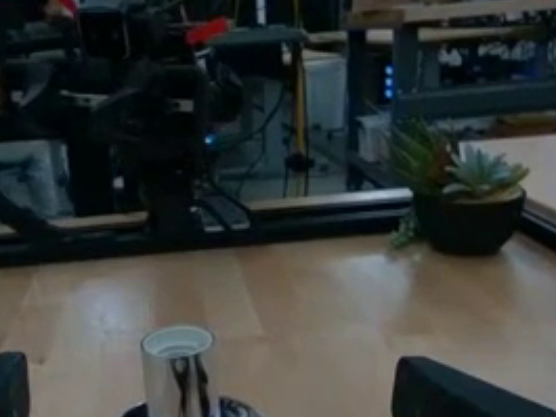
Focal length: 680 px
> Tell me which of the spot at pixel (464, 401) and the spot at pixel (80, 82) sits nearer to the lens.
The spot at pixel (464, 401).
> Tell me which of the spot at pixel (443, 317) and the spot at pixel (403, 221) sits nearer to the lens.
The spot at pixel (443, 317).
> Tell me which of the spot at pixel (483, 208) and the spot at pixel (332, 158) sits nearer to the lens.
The spot at pixel (483, 208).
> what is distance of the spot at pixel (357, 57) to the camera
Approximately 2.751 m.
